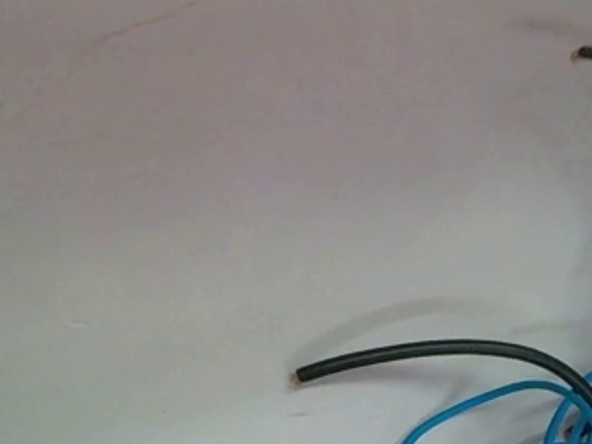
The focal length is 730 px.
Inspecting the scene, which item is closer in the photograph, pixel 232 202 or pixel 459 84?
pixel 232 202

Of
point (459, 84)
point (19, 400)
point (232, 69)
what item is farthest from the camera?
point (459, 84)

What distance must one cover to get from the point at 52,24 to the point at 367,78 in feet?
0.235

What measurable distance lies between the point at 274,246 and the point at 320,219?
13mm

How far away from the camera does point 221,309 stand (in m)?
0.152

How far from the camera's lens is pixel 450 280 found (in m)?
0.176

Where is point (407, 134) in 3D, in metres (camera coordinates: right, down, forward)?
(0.026, -0.021, 0.173)

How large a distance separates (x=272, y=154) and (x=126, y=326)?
0.047 meters

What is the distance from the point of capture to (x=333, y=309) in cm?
16.2

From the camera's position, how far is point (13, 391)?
0.441ft

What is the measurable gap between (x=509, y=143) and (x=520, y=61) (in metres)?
0.022

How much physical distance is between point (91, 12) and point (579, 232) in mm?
134

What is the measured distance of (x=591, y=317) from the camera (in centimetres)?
19.3

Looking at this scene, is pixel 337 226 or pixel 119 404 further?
pixel 337 226

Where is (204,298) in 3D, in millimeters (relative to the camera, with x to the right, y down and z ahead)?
(-19, 15, 150)

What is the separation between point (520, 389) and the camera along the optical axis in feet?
0.547

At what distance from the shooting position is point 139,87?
14.7cm

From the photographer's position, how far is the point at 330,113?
165 millimetres

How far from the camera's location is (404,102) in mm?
173

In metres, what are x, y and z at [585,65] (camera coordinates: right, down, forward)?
(0.079, -0.043, 0.198)

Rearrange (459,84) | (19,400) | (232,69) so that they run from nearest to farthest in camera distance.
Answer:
(19,400) < (232,69) < (459,84)

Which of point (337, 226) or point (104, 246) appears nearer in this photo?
point (104, 246)
